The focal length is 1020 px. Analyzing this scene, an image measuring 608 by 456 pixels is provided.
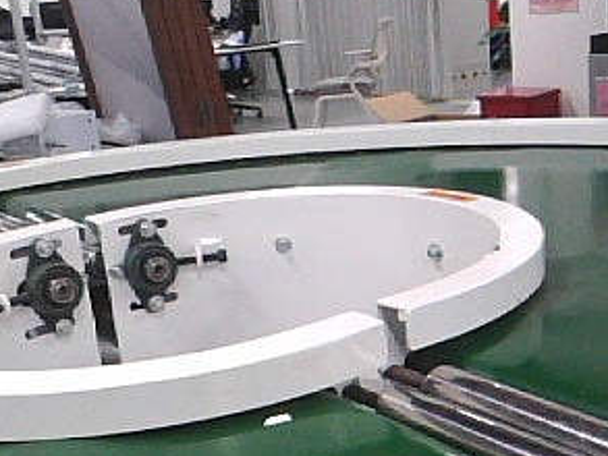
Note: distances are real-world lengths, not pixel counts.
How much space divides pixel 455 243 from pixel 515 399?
406mm

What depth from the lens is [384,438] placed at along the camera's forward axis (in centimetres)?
60.5

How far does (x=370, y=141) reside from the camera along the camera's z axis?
5.730ft

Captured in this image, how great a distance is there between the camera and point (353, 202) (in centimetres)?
115.3

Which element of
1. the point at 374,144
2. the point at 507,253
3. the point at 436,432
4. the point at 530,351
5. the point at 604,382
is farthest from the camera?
the point at 374,144

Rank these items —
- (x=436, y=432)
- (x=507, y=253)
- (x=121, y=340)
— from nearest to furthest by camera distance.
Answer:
(x=436, y=432) → (x=507, y=253) → (x=121, y=340)

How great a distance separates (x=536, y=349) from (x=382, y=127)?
1047 millimetres

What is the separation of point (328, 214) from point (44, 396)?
57.5 cm

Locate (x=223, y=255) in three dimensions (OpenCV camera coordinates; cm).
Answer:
(-9.2, 3.2, 118.1)

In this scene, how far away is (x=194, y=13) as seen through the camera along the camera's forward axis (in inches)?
82.85

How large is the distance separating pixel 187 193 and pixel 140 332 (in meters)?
0.397

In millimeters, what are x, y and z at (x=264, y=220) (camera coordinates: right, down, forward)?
(-45, -8, 1186)

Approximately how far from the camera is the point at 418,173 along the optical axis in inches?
59.05

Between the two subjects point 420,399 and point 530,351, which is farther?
point 530,351

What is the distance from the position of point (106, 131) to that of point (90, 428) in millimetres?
1677

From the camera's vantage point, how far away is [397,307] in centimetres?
71.6

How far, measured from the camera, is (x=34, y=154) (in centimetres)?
206.4

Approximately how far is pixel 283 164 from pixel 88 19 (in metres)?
0.857

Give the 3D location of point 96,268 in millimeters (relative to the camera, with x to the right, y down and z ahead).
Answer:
(-225, 45, 1131)

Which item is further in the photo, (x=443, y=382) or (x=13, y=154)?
(x=13, y=154)

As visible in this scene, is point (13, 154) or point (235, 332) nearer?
point (235, 332)

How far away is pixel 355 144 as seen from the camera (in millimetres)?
1759

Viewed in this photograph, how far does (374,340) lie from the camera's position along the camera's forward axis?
689mm
